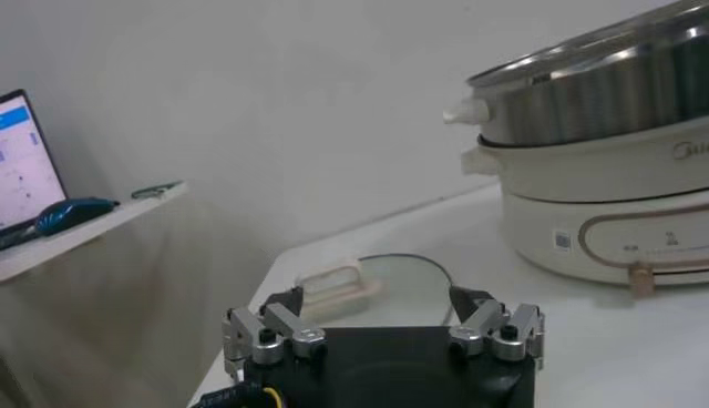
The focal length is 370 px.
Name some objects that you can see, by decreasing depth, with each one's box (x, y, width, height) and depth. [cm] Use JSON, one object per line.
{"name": "laptop", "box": [0, 90, 66, 159], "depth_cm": 70.1}
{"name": "dark blue computer mouse", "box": [34, 197, 86, 39], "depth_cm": 50.4}
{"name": "white electric cooker", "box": [446, 0, 263, 287], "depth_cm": 29.3}
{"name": "stainless steel steamer pot", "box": [446, 0, 263, 147], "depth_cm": 25.9}

